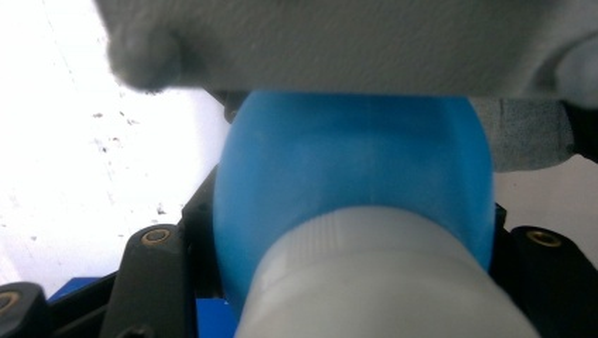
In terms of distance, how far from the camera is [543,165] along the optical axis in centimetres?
38.0

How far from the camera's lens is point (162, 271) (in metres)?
0.074

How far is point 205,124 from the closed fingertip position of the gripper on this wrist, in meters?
0.177

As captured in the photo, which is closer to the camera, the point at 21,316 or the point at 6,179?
the point at 21,316

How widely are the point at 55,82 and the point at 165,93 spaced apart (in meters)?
0.096

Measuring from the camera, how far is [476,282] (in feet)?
0.178

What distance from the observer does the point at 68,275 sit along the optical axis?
342mm

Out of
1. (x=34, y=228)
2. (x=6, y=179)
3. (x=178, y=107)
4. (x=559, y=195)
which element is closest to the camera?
(x=178, y=107)

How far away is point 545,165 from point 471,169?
399 mm

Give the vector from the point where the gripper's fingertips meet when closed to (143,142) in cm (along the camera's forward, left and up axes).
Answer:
(15.8, 14.9, 3.1)

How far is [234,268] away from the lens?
8.5 cm

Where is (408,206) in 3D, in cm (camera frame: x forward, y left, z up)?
(7.4, -2.6, -0.9)

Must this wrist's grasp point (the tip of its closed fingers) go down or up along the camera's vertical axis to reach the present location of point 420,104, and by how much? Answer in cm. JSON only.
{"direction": "up", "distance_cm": 2.4}

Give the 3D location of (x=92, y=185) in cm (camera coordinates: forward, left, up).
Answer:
(29.3, 19.9, -1.5)

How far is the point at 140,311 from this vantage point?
0.062 m

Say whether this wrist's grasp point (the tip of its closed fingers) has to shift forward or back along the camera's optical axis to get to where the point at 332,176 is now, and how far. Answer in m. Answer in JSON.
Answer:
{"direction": "back", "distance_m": 0.039}

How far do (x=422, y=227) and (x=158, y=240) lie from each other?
0.229ft

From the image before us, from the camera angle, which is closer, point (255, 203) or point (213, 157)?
point (255, 203)

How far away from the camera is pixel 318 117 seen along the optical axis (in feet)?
0.250

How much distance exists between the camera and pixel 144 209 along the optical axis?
29.8 centimetres

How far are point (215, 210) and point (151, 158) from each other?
21.5cm

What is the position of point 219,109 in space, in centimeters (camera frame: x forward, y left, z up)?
(25.3, 6.6, 5.0)

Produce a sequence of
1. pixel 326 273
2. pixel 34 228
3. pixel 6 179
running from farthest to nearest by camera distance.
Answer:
pixel 34 228
pixel 6 179
pixel 326 273

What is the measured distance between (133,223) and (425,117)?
1.018 feet

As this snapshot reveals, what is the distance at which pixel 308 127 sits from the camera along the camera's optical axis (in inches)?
3.00

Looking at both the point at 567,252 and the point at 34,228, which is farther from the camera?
the point at 34,228
